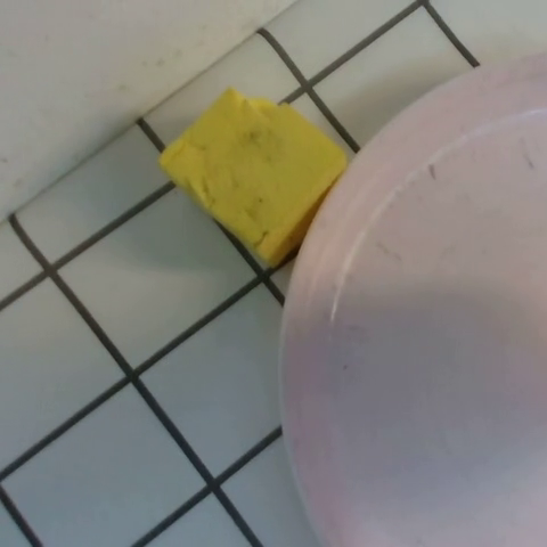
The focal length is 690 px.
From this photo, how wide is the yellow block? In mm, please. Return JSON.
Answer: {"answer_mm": 43}
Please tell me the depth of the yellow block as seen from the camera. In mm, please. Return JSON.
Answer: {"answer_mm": 198}
